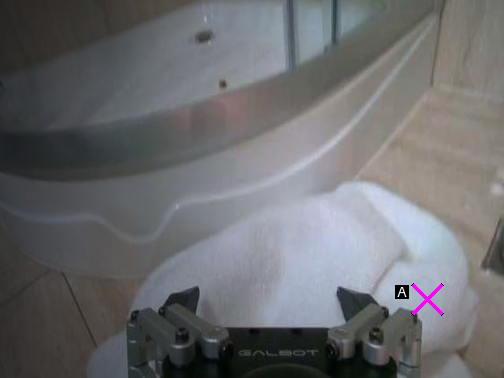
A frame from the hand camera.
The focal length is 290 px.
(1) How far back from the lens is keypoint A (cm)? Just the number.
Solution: 23.5
